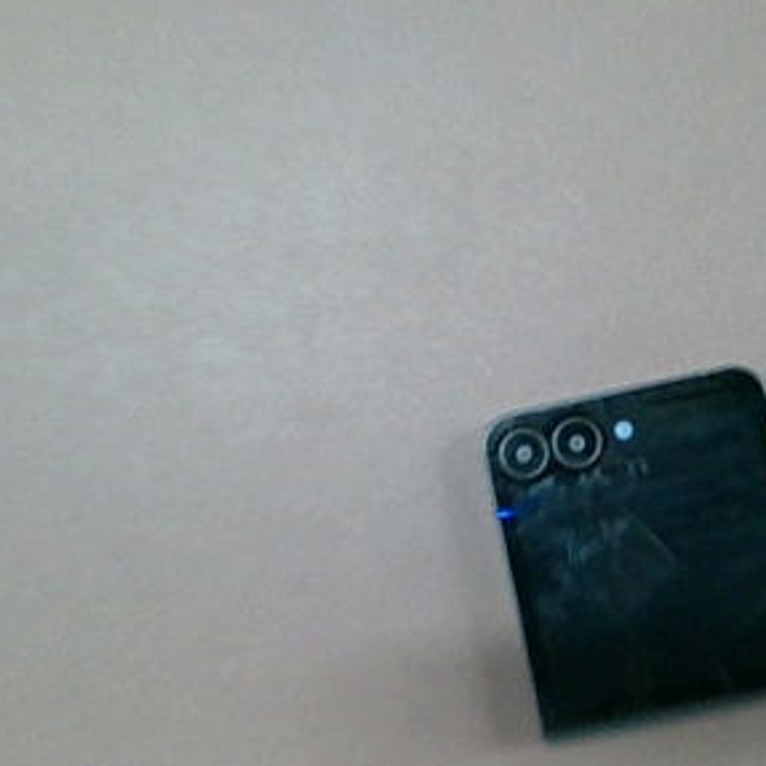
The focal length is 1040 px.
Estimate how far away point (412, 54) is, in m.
0.261
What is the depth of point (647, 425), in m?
0.260
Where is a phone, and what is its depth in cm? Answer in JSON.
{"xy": [639, 500], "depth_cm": 26.0}
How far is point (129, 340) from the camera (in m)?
0.269
